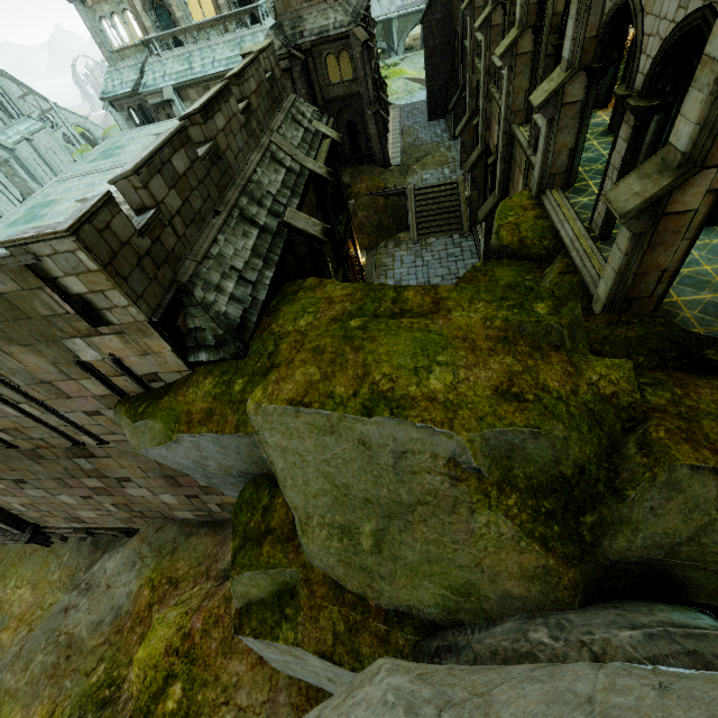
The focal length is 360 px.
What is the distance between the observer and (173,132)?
27.1ft

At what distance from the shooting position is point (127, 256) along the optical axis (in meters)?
6.69

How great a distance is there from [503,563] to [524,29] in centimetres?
1770

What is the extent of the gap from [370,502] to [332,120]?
19134 mm

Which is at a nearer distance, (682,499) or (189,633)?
(682,499)

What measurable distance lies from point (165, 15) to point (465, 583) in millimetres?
51744

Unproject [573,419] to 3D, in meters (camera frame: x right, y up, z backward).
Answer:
(2.65, -0.74, -4.43)

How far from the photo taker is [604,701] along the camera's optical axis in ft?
7.29

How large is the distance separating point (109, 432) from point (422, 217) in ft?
80.2

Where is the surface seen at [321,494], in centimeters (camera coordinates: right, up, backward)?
(-57, -205, -545)

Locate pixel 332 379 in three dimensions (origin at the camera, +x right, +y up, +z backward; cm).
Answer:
(-38, -30, -523)

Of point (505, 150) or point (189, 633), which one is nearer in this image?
point (189, 633)

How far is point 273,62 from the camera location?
14.6m

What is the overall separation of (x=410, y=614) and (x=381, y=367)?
3615 millimetres

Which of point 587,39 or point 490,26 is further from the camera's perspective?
point 490,26

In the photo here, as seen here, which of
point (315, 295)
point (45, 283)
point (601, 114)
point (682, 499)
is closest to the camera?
point (682, 499)

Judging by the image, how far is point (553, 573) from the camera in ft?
13.5

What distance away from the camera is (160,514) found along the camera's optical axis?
15.4 m

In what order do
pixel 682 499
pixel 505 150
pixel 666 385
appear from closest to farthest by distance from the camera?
pixel 682 499, pixel 666 385, pixel 505 150

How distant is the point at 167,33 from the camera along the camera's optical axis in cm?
2481

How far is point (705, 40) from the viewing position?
645 centimetres

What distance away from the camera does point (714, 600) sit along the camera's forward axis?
4.12 meters

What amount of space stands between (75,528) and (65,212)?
14.9m
